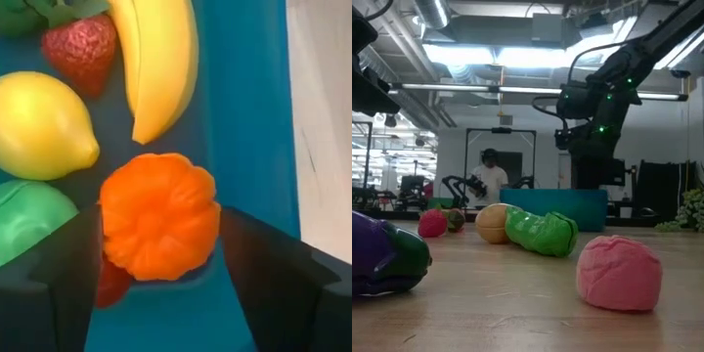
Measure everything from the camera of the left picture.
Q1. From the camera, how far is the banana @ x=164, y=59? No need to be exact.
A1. 125mm

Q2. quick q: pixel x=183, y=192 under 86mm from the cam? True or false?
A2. False

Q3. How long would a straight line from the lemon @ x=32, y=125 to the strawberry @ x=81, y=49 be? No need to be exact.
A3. 39mm

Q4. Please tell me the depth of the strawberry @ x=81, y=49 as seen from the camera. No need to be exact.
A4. 124mm

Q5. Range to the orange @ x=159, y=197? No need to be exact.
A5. 121mm

